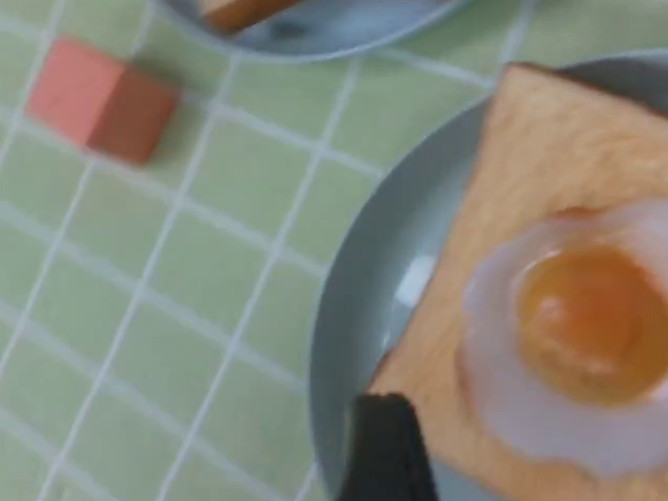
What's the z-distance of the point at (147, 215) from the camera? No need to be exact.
36 cm.
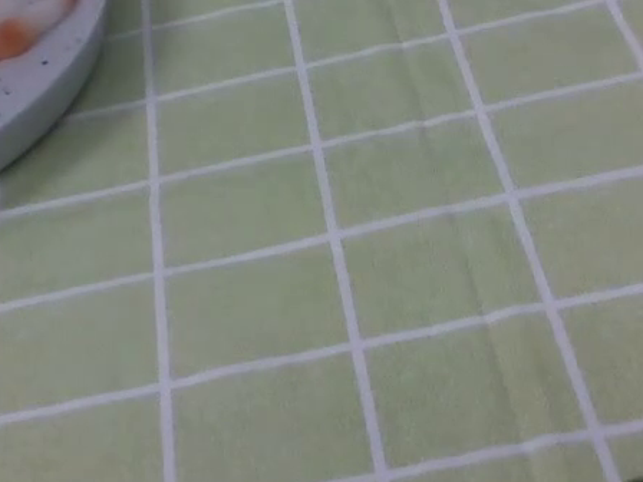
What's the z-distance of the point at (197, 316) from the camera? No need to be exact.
33 cm.
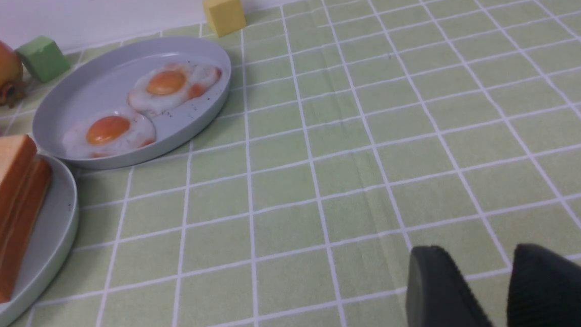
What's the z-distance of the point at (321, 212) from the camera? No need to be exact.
31 cm.
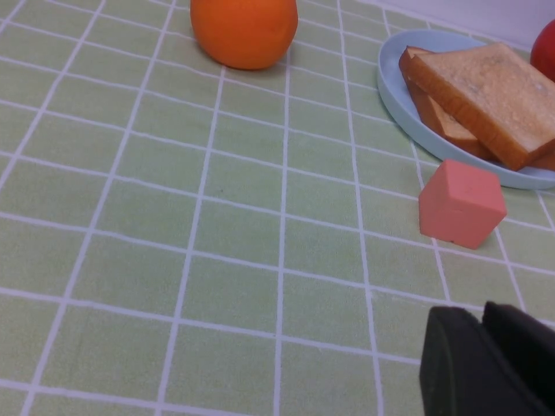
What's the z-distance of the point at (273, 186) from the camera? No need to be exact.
30 cm.
